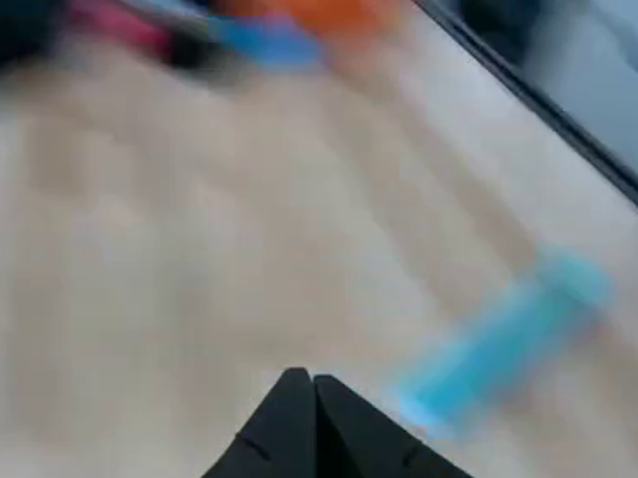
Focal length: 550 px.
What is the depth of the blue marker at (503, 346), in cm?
23.2
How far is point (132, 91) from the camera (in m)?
0.378
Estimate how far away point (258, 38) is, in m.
0.411
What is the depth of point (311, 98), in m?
0.370
